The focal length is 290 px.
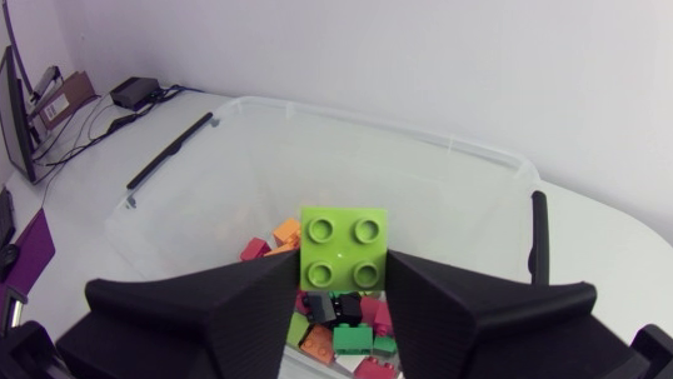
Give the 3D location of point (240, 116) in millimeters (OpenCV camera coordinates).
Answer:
(-94, -71, 263)

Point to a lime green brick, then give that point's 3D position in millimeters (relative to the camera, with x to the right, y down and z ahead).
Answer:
[345,248], at (3, 21, 99)

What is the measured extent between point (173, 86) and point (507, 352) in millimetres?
932

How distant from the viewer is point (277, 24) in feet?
1.519

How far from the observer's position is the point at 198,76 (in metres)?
0.687

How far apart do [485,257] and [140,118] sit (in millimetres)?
864

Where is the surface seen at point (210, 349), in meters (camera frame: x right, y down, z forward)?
(-0.022, 0.028, 0.041)

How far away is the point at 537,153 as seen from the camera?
0.384 meters

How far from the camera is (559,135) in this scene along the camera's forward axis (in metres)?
0.342

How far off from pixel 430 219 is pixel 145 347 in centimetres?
23.6

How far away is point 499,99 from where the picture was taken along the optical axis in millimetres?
365

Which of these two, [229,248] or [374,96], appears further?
[374,96]

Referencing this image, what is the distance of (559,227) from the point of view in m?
0.325

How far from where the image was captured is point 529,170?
167mm

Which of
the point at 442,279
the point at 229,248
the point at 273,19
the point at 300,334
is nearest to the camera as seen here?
the point at 442,279

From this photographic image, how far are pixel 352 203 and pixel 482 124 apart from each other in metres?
0.285

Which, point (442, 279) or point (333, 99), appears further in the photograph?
point (333, 99)

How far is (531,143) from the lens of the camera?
1.249ft
